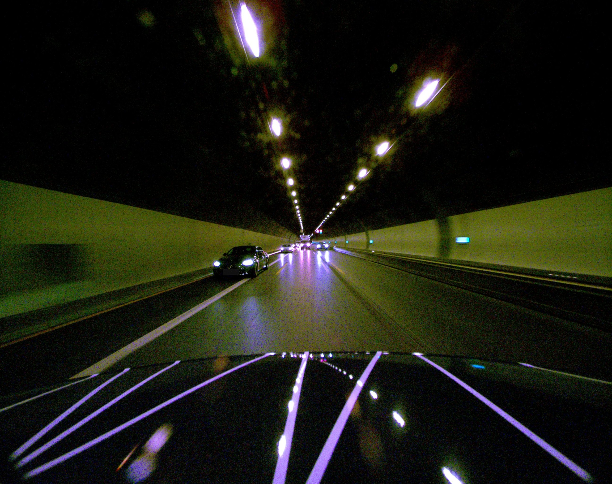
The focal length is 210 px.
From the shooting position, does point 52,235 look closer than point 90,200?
Yes

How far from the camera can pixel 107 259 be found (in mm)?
7252

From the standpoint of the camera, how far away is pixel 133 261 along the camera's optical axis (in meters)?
8.29

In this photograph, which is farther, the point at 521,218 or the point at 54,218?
the point at 521,218

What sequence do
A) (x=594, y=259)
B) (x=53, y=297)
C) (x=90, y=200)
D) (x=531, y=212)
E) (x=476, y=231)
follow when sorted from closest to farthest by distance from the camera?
(x=53, y=297), (x=90, y=200), (x=594, y=259), (x=531, y=212), (x=476, y=231)

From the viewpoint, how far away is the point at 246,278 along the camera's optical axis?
10.4 meters

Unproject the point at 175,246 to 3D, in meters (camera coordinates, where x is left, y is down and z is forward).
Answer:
(6.76, 0.09, 11.04)

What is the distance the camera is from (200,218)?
42.8ft

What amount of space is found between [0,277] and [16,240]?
87 cm

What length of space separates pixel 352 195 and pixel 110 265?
2338cm

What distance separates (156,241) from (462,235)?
17.4m

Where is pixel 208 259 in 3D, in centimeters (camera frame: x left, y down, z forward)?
(658, 101, 1433)

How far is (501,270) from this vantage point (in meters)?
9.91

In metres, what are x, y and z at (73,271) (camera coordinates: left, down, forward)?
(6.69, 0.77, 6.15)

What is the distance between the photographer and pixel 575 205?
311 inches

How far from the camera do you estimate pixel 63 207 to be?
589 centimetres

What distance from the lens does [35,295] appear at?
17.0 ft

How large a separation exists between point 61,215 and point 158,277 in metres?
4.18

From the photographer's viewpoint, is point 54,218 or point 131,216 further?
point 131,216

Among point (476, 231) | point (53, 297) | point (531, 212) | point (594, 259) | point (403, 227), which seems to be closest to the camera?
point (53, 297)

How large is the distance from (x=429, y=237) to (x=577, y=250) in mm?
9767

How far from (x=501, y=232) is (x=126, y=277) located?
672 inches

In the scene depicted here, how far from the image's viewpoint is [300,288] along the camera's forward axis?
25.7 ft
